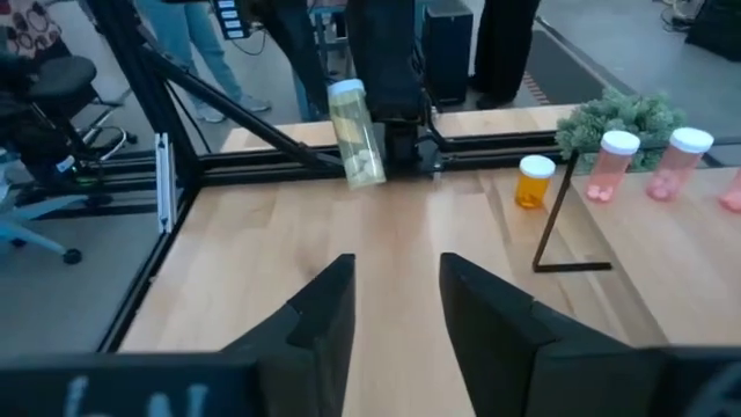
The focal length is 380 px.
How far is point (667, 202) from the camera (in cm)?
33.0
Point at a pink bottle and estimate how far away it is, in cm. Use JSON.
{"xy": [690, 143], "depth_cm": 29.4}
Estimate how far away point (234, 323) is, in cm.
44.0
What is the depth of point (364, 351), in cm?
40.3
